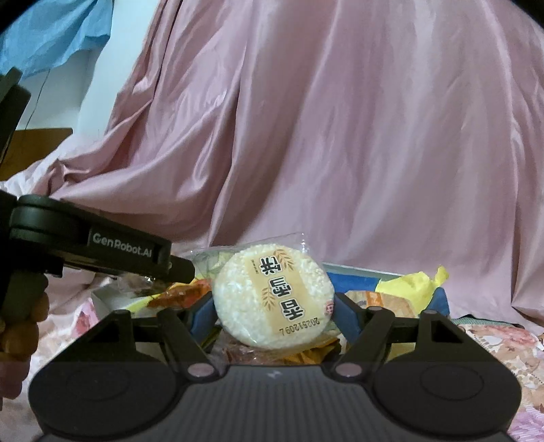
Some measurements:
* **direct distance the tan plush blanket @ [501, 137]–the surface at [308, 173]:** not in the image
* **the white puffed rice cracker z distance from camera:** 0.12 meters
